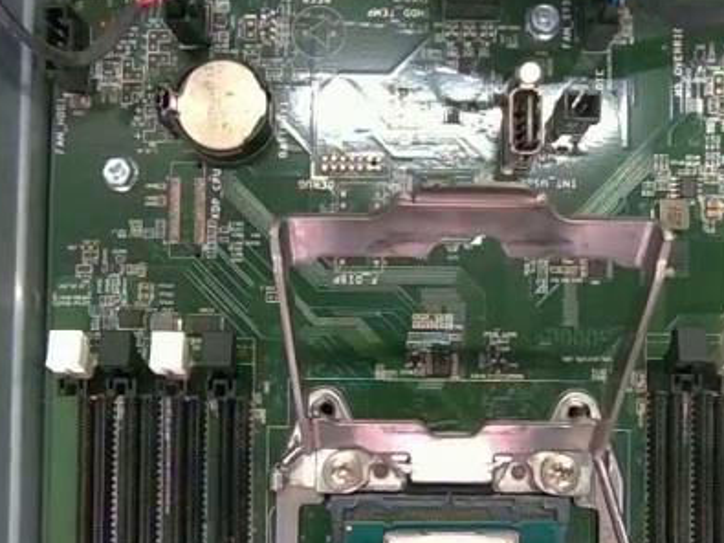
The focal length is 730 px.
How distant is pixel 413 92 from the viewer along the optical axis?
168 millimetres

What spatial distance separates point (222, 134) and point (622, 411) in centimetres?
10.7

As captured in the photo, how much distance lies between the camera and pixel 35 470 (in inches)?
6.32

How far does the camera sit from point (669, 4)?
148 mm

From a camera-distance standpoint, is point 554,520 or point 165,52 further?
point 165,52

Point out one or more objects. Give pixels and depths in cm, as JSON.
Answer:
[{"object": "flipped-open metal load plate", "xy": [468, 257], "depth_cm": 16.3}]

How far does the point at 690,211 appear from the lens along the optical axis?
16.1cm

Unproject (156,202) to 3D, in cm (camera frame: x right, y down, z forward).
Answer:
(-4.6, -1.5, 16.9)

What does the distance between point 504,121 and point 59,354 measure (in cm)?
10.5

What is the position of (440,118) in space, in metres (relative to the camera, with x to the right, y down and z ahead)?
(0.018, -0.034, 0.167)

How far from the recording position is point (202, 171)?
169mm

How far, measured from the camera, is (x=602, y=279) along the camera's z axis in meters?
0.160

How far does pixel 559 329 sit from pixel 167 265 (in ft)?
0.293

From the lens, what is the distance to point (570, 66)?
16.7cm

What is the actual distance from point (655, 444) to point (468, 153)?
7.7 centimetres

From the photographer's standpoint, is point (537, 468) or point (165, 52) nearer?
point (537, 468)

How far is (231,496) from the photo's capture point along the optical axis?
0.520 ft
